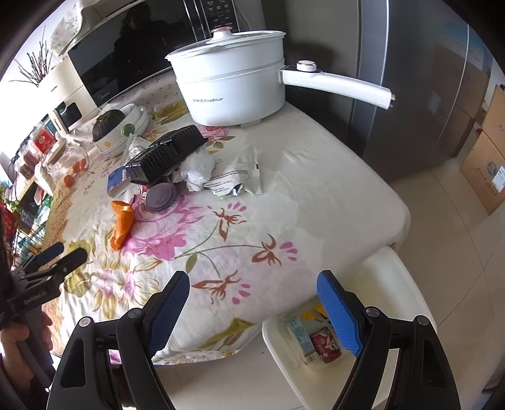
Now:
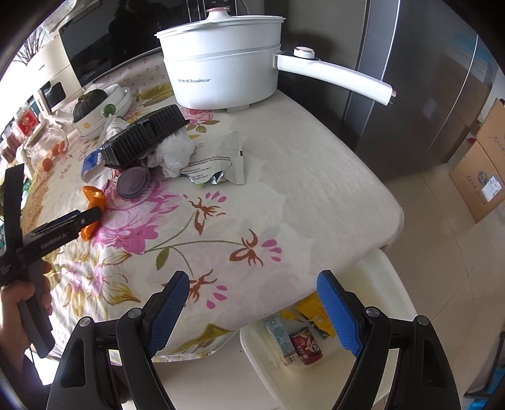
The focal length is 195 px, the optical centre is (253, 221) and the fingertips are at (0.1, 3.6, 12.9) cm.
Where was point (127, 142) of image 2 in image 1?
[153, 161]
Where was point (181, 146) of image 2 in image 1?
[202, 163]
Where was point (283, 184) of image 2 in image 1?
[296, 192]
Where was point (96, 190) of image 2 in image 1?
[124, 204]
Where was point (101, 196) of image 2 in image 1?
[129, 209]
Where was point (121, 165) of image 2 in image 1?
[149, 182]
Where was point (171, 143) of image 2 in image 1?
[194, 160]
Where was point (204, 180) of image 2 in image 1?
[225, 193]
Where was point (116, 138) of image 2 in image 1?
[143, 158]
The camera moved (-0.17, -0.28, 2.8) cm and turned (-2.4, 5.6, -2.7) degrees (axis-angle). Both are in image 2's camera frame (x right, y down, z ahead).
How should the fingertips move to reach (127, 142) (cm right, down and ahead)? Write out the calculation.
In image 1: (153, 161)
Lens distortion: too large to triangulate
Estimated depth ≈ 16.7 cm
Right of the camera ≈ -13.8 cm
Down from the camera ≈ -8.7 cm
Offset = (right, down, depth) - fingertips = (-13.8, -8.7, 16.7) - (0.1, 3.6, 12.9) = (-13.9, -12.3, 3.8) cm
Would the fingertips close on that exact spot? no
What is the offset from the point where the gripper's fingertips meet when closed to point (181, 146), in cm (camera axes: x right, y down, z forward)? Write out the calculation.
In image 1: (202, 163)
Lens distortion: too large to triangulate
Estimated depth ≈ 20.6 cm
Right of the camera ≈ -8.6 cm
Down from the camera ≈ -8.9 cm
Offset = (right, down, depth) - fingertips = (-8.6, -8.9, 20.6) - (0.1, 3.6, 12.9) = (-8.7, -12.5, 7.7) cm
Would the fingertips close on that exact spot? no
